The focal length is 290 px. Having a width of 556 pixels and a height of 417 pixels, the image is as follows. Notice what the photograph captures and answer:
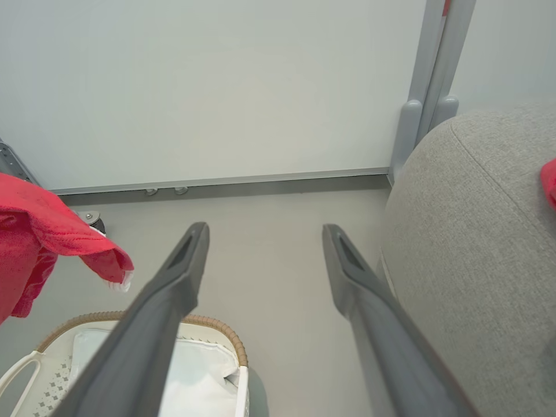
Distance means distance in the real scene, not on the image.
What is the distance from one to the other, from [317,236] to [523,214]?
44.3cm

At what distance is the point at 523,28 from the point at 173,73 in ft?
2.078

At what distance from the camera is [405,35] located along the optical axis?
19.99 inches

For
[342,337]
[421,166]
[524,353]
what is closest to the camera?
[524,353]

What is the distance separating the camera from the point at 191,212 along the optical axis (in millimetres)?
750

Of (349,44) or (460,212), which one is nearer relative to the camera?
(460,212)

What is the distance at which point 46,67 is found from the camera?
52.7 centimetres

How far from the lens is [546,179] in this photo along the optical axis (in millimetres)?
215

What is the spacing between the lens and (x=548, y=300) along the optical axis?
18.8 centimetres

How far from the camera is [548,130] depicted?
0.266 m

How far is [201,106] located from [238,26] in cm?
17.0

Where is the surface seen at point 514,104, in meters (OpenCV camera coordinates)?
(0.256, -0.113, 0.321)

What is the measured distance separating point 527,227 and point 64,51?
2.431 ft

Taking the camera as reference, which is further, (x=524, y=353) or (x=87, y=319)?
(x=87, y=319)

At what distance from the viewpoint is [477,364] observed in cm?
22.5

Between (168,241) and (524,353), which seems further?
(168,241)

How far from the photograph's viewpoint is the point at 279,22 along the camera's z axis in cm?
49.1

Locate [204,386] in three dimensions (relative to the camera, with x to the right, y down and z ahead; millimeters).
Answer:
(-107, 259, 405)

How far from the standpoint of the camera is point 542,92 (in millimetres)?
573

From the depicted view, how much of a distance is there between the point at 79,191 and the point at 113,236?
0.595ft

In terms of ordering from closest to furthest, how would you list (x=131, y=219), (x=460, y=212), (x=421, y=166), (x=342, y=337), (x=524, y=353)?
(x=524, y=353), (x=460, y=212), (x=421, y=166), (x=342, y=337), (x=131, y=219)

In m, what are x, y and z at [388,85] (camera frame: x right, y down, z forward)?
(0.212, -0.238, 0.565)

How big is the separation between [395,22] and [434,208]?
1.230 feet
